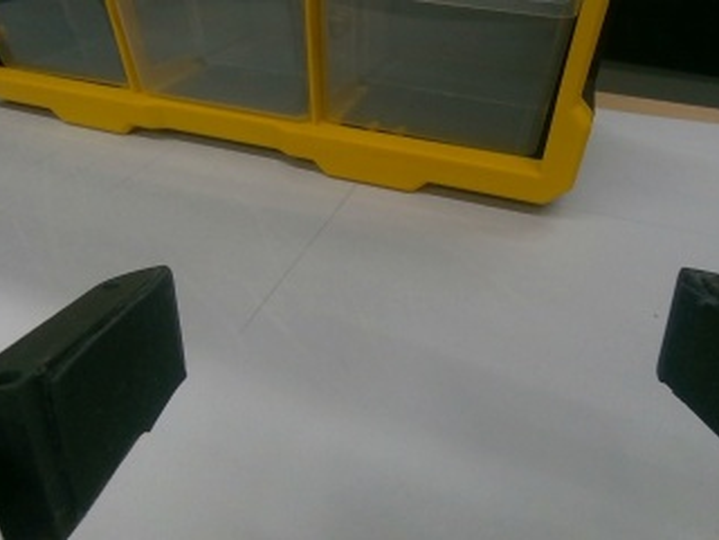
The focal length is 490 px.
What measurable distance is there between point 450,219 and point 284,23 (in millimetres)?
125

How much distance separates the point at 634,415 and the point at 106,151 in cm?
30.2

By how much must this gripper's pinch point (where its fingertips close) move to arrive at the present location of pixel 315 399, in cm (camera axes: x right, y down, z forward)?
(-2.8, 3.7, 5.2)

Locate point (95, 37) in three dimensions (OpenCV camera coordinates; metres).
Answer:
(-0.153, -0.135, 0.288)

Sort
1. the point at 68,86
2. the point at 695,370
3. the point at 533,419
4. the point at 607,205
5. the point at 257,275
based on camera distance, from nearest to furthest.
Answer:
the point at 695,370 → the point at 533,419 → the point at 257,275 → the point at 607,205 → the point at 68,86

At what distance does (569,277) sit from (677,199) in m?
0.10

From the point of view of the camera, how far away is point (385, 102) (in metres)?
0.25

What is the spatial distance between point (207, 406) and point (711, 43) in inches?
59.78

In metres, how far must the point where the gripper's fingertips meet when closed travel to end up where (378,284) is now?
0.09

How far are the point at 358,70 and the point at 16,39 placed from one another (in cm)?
23.1

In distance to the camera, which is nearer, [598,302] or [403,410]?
[403,410]

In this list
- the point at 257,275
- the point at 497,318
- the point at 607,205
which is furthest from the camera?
the point at 607,205

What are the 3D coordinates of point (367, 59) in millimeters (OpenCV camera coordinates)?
(4, -101, 235)

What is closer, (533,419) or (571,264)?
(533,419)

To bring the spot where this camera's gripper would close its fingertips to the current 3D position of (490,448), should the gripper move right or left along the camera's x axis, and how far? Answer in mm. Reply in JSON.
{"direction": "right", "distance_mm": 27}

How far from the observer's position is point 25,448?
0.184 ft

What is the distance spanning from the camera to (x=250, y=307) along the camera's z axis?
19.7cm

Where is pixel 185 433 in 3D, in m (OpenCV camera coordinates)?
(-0.054, 0.051, 0.155)

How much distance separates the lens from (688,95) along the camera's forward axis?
1.28 m

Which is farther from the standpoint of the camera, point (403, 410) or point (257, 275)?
point (257, 275)

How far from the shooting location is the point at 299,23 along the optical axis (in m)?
0.23

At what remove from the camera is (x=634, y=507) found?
13.5 cm

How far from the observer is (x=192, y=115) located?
285 mm

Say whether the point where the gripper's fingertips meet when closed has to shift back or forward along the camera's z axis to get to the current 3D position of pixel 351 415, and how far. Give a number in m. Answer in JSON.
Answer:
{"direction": "forward", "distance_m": 0.047}

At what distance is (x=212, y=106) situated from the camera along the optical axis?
0.28 meters

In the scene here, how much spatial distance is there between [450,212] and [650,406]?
12.4 centimetres

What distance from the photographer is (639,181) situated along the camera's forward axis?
10.46 inches
